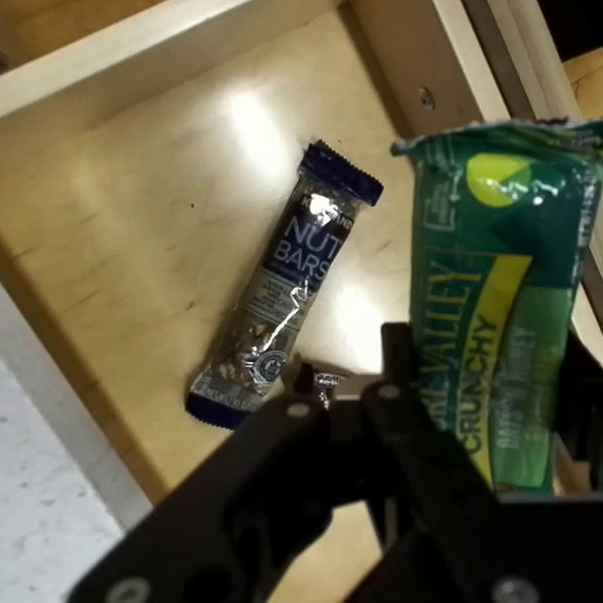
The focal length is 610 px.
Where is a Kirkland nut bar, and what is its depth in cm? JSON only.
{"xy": [337, 187], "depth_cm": 32.7}
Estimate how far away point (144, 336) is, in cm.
32.6
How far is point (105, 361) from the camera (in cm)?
32.3
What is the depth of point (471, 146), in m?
0.130
